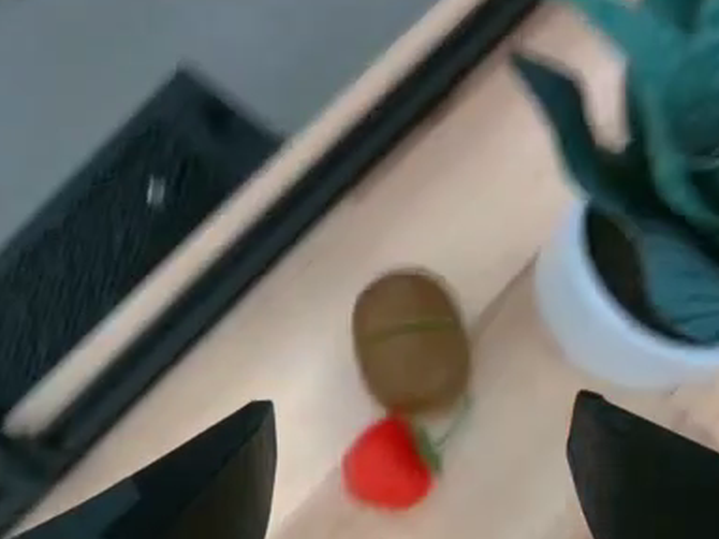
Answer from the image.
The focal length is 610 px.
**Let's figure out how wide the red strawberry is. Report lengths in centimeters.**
3.6

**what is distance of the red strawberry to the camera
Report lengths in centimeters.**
25.6

